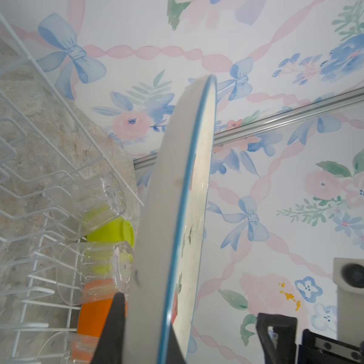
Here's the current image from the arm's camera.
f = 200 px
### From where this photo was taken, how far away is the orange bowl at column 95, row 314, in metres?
0.275 metres

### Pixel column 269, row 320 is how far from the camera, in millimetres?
219 millimetres

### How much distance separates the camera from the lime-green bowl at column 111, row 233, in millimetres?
343 millimetres

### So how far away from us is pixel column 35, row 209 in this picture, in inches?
10.3 inches

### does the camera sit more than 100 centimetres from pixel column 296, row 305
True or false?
false

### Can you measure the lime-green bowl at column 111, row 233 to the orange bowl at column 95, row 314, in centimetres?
11.9 centimetres

